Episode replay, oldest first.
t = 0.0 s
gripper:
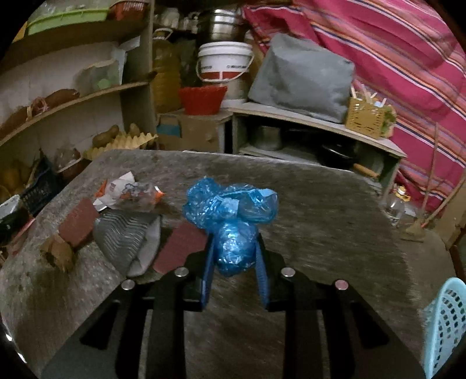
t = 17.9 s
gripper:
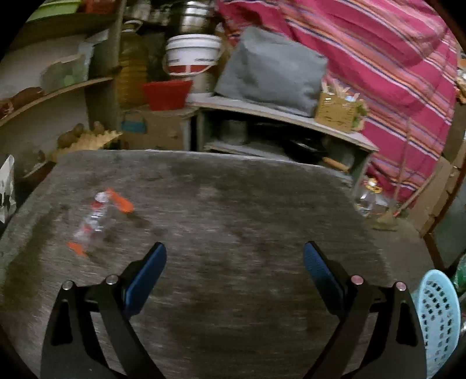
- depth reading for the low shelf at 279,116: 23.7 inches
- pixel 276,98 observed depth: 25.8 inches
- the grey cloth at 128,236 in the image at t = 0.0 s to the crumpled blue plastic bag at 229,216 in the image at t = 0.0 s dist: 4.9 inches
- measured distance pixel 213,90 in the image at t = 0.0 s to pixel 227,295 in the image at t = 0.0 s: 28.7 inches
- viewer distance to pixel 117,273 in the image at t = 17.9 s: 6.2 inches
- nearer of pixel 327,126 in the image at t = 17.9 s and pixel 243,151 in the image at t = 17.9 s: pixel 327,126 in the image at t = 17.9 s
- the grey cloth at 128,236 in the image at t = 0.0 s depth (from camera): 6.5 inches
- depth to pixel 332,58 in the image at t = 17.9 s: 25.7 inches
